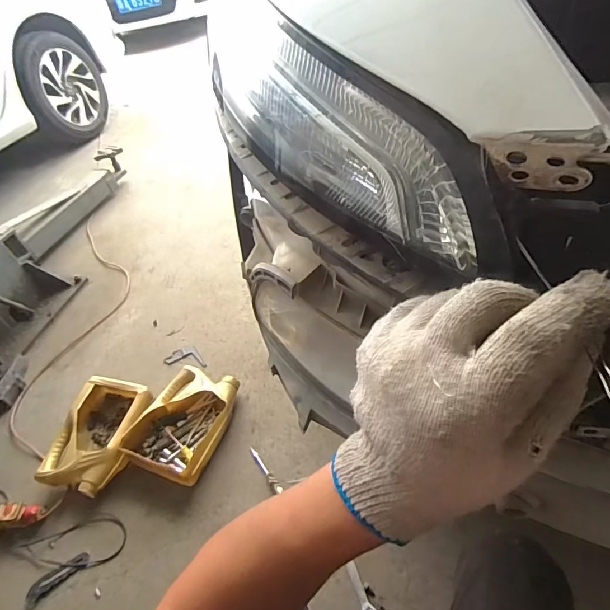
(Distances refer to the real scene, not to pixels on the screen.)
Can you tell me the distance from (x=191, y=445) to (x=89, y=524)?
286 mm

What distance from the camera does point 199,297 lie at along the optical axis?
1.504 m

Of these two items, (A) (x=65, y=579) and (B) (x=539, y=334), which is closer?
(B) (x=539, y=334)

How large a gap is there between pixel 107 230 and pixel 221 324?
3.139ft

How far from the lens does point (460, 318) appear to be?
6.44 inches

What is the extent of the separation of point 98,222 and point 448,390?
2184 millimetres

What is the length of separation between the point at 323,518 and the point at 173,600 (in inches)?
6.10

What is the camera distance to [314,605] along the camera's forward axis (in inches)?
32.96

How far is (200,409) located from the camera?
45.38 inches

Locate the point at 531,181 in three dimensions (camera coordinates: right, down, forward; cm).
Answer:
(11.0, -6.0, 19.7)

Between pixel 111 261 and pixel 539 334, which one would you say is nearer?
pixel 539 334

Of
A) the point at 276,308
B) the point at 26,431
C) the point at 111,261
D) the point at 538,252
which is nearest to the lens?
the point at 538,252

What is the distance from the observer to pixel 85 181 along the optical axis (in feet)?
6.732

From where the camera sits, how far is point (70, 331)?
57.13 inches

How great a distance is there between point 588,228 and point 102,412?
1.263 meters

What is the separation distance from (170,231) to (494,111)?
5.999 ft

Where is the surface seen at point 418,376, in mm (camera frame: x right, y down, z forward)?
(46, 29, 164)

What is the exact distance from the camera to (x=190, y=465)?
0.987 metres

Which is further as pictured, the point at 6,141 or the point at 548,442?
the point at 6,141

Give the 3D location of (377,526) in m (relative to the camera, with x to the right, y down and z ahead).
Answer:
(0.037, 0.113, 0.208)

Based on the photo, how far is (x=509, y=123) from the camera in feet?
0.597

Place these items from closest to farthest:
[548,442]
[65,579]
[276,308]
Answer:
[548,442], [276,308], [65,579]

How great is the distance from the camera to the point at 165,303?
150.7cm
